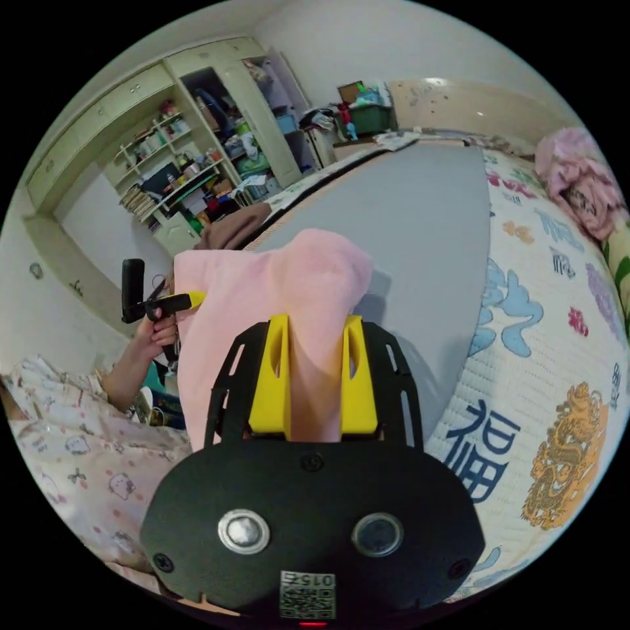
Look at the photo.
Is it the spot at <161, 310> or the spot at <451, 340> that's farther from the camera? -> The spot at <161, 310> is farther.
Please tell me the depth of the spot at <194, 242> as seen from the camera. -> Roughly 2.024 metres from the viewpoint.
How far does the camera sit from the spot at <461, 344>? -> Around 0.128 metres.
